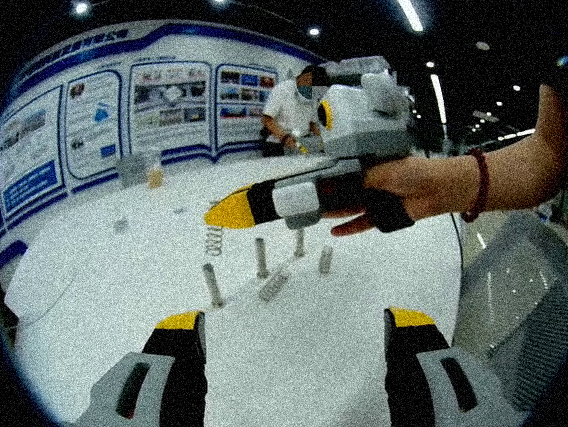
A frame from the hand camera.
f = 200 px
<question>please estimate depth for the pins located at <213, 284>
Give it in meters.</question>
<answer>That's 0.20 m.</answer>
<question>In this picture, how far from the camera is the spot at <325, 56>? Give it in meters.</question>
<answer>Depth: 2.83 m.</answer>
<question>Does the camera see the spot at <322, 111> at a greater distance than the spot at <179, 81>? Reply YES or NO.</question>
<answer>NO</answer>
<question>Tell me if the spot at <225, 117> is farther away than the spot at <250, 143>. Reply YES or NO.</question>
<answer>NO</answer>
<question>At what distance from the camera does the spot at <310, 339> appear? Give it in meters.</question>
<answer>0.17 m.</answer>
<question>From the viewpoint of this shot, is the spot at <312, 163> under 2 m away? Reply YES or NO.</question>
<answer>YES</answer>
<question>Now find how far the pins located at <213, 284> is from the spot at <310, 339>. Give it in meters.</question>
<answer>Around 0.12 m, point to point.</answer>
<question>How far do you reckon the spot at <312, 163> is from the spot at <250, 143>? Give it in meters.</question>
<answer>They're about 1.61 m apart.</answer>
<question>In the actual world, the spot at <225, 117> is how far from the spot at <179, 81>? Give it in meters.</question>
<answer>They're about 0.74 m apart.</answer>
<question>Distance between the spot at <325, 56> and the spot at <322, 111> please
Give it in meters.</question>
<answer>About 3.99 m.</answer>
